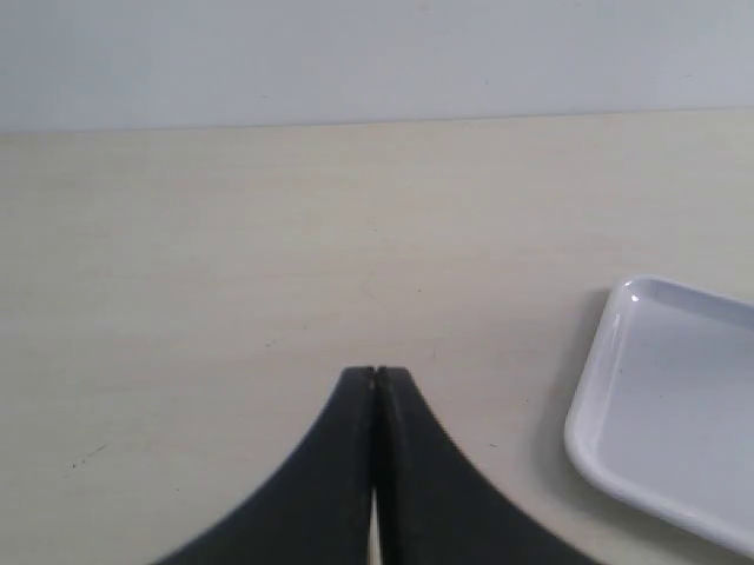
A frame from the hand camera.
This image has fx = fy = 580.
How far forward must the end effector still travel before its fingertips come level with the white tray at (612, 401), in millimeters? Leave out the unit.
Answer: 185
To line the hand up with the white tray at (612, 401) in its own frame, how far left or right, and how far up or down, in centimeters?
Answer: right 13.5, down 12.5
